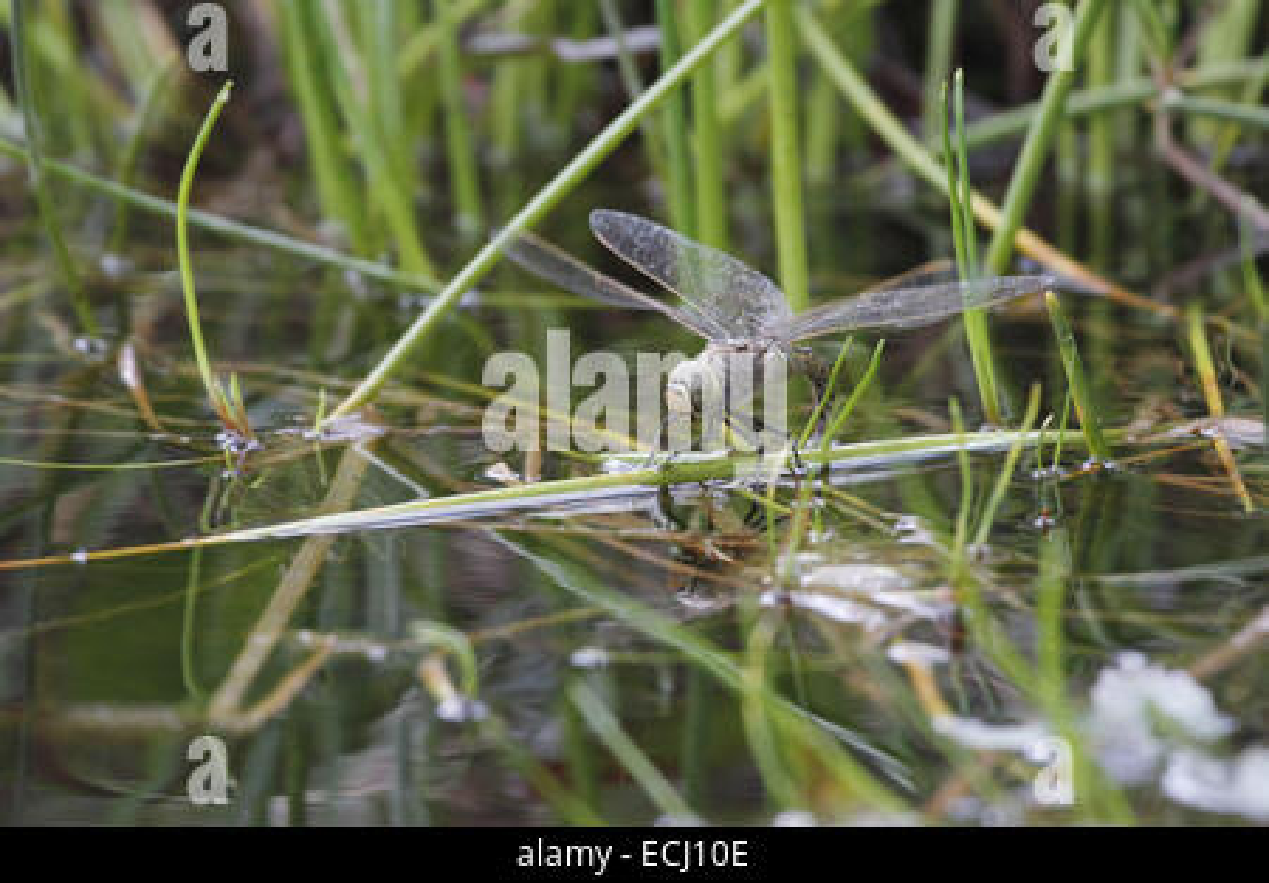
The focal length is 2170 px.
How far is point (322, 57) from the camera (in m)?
0.492
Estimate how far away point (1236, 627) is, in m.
0.300
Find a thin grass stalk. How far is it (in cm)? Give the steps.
Position in the image: (971, 266)
Edges: (957, 71), (988, 421)
Span in pixels = √((988 − 957)² + (421 − 71)²) = 351 px
Actual span ≈ 5.9 cm
Depth = focal length × actual span / span in pixels = 2170 × 5.9 / 351 = 36.5 cm
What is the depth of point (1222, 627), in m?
0.300
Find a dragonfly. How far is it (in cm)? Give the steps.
Position in the image: (743, 300)
Edges: (506, 249), (1053, 283)
Span in pixels = √((1053 − 506)² + (283 − 249)²) = 548 px
Actual span ≈ 9.5 cm
Depth = focal length × actual span / span in pixels = 2170 × 9.5 / 548 = 37.6 cm
